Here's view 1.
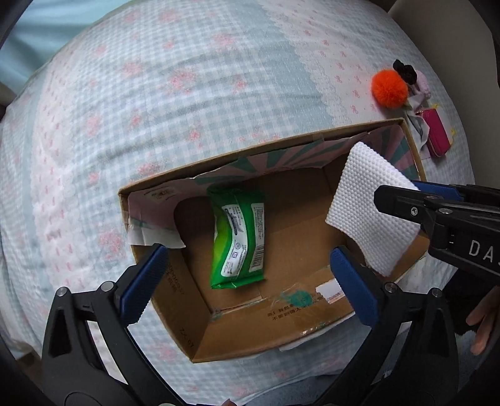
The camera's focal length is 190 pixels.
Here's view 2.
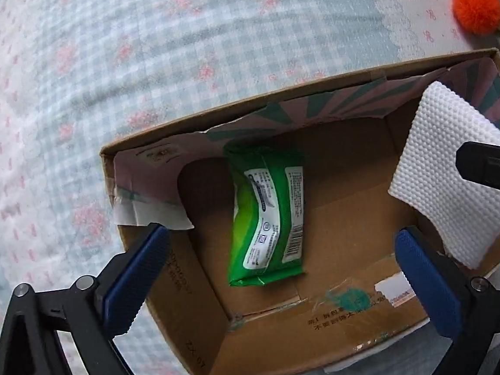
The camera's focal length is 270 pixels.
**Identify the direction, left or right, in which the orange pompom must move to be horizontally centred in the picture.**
left

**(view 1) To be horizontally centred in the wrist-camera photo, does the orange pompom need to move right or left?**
left

